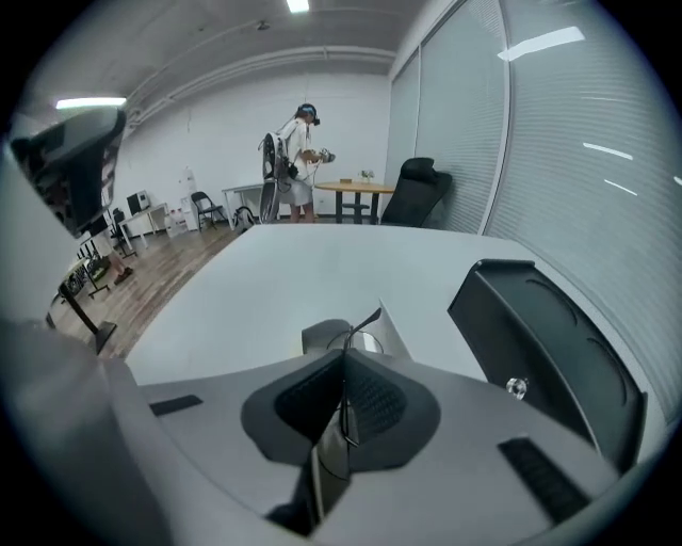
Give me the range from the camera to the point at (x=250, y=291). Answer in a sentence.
Relative to the camera, the point at (x=250, y=291) sits at a depth of 21.7cm.

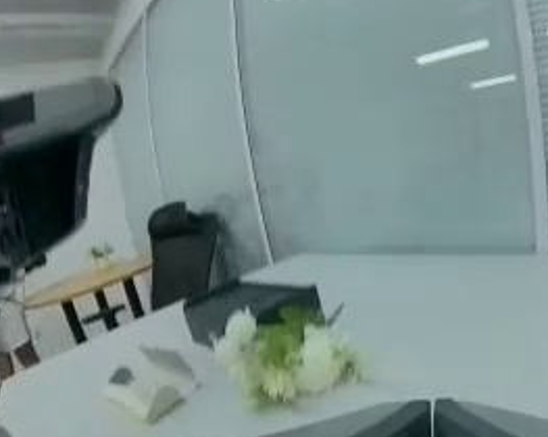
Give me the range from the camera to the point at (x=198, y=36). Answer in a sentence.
Relative to the camera, the point at (x=198, y=36) sits at a depth of 164.9cm.

